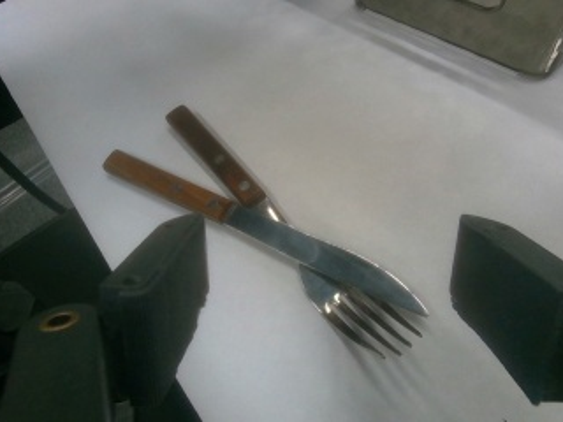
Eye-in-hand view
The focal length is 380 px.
What's the distance to the wooden-handled knife at (266, 232) from the camera position, in mm? Leave out the unit. -> 191
What is the direct line distance between the wooden-handled knife at (266, 232) and the surface at (440, 291), in mm? Leave out the unit. -> 85
Is the wooden-handled fork at (310, 282) less than 80 mm away from where the picture was taken? -> no
